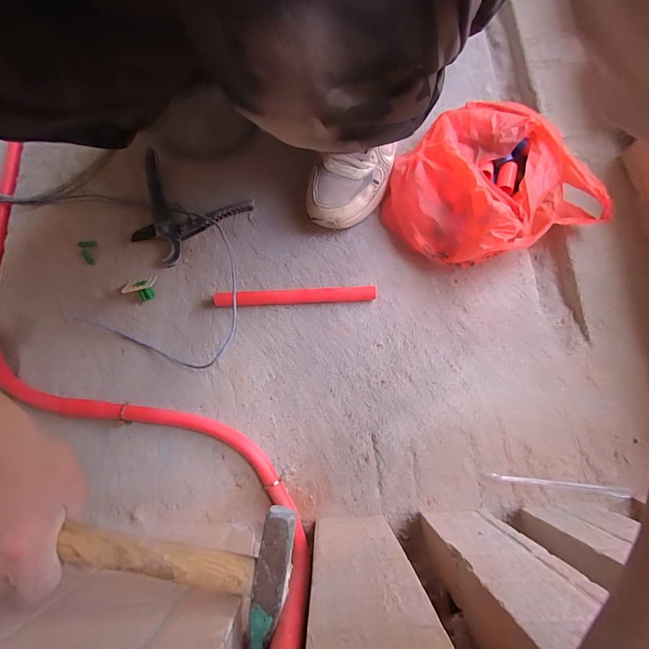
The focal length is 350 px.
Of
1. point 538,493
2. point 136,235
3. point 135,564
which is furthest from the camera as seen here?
point 136,235

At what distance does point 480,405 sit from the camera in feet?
1.603

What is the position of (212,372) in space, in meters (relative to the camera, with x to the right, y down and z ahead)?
(-0.160, 0.069, 0.497)

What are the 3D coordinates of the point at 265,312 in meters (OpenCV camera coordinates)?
(-0.087, -0.018, 0.516)

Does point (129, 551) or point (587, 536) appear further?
point (587, 536)

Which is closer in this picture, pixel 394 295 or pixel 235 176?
pixel 394 295

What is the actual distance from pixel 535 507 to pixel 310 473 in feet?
0.964

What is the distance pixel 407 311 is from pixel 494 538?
293 mm

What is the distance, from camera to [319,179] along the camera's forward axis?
50.2cm

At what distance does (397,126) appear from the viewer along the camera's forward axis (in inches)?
9.36

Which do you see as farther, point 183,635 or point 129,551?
point 129,551

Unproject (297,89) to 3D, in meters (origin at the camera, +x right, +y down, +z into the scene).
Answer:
(-0.012, -0.106, 0.157)

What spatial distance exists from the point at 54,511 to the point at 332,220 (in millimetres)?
436

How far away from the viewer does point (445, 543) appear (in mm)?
360

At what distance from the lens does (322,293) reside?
1.722 ft

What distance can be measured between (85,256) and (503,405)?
0.656 meters

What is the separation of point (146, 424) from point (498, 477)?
478 mm

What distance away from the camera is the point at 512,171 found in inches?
20.44

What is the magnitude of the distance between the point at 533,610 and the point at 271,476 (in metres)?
0.304

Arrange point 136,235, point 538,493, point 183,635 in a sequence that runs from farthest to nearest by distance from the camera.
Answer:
point 136,235, point 538,493, point 183,635

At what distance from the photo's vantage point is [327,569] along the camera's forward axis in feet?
1.010

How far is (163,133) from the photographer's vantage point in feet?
1.838

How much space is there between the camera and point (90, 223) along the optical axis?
1.776 feet
